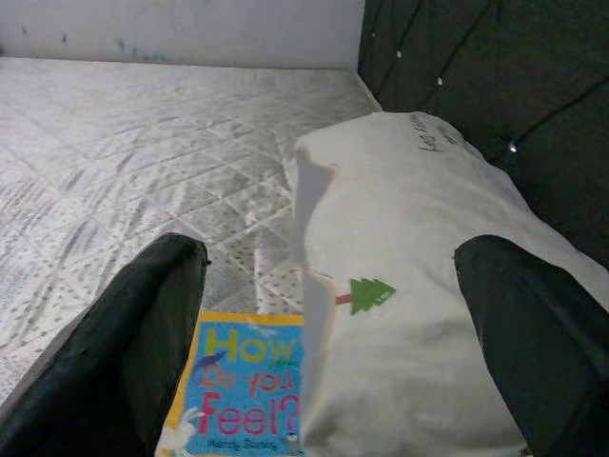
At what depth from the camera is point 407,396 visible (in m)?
0.343

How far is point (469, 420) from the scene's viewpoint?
0.339 metres

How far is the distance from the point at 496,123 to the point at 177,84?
0.990 metres

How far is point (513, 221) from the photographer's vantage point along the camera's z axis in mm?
431

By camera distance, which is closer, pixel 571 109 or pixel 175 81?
pixel 571 109

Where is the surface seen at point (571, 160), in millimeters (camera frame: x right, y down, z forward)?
(326, -79, 473)

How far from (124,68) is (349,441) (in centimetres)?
140.2

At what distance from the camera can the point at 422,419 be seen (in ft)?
1.120

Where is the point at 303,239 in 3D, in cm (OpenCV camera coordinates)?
(-0.2, 2.0, 52.6)

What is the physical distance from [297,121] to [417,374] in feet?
2.741

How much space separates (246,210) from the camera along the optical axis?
2.360 feet

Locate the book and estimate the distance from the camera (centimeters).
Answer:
[242,394], 43.4 centimeters

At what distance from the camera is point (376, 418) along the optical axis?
34.7cm

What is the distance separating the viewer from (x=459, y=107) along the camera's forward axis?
2.385 ft

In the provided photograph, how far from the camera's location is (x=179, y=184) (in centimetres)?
77.3

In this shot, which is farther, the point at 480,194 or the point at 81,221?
the point at 81,221

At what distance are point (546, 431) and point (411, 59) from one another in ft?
3.267
